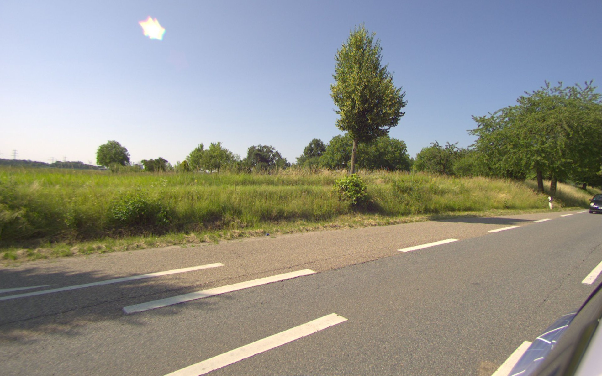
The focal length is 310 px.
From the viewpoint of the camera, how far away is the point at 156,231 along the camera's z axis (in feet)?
30.8

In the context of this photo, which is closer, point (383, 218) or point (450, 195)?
point (383, 218)

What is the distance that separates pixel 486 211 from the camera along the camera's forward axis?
18.6 m

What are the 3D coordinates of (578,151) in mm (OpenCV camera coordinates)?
(25526, -2832, 28163)

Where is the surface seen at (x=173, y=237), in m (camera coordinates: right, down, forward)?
(-3.35, 1.37, 8.44)

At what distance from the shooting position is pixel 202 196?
37.2 feet

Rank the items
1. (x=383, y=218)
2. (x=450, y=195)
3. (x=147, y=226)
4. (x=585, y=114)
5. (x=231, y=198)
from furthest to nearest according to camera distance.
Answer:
(x=585, y=114) → (x=450, y=195) → (x=383, y=218) → (x=231, y=198) → (x=147, y=226)

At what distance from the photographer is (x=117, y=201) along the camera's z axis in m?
9.41

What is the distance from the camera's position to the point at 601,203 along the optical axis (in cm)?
2177

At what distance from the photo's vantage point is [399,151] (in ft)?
253

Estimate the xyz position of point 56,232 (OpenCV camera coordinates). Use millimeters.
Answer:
(-6203, 1202, 8040)

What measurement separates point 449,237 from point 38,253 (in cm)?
1053

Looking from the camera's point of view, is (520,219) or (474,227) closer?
(474,227)

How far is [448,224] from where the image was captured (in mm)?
13041

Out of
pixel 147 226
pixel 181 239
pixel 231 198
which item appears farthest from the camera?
pixel 231 198

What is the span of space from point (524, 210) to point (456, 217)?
8.93m

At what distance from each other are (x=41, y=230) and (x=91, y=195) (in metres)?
1.48

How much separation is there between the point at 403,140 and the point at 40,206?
77.9 m

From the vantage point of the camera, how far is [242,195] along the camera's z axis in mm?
12017

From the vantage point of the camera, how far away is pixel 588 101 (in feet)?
97.3

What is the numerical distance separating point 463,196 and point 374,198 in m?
8.76

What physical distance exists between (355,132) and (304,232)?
6.91 meters

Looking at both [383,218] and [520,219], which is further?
[520,219]
